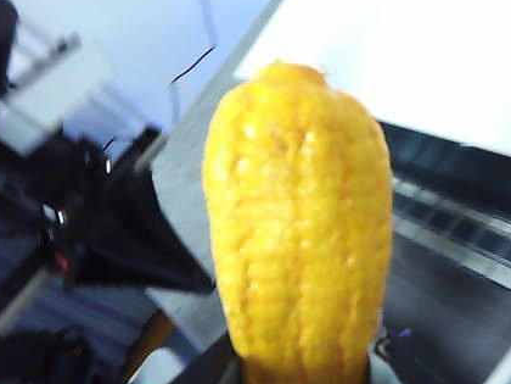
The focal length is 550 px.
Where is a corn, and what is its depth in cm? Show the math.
Pixel: (296, 251)
Edges: (222, 301), (384, 284)
Apparent span = sqrt((384 - 222)**2 + (301 - 284)**2) = 163 px
Physical span ~ 3.3 cm
Distance = focal length * physical span / apparent span = 550 * 3.3 / 163 = 11.1 cm
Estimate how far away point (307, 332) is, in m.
0.11
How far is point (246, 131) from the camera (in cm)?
9.8
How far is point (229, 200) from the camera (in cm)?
10.2
